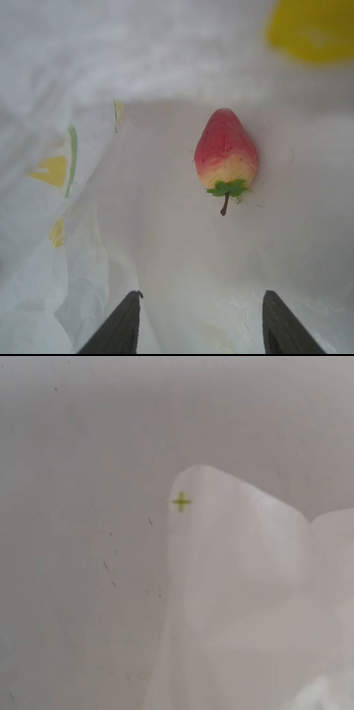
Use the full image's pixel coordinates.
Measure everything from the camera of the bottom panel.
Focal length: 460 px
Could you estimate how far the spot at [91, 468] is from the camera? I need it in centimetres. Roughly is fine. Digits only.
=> 19
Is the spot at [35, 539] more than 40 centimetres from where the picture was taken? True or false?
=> False
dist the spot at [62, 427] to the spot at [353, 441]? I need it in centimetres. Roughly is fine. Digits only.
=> 14
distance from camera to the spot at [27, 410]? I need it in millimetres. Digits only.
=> 192
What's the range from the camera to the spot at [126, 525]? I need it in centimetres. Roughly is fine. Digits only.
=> 19
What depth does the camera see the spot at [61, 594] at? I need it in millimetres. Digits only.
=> 177
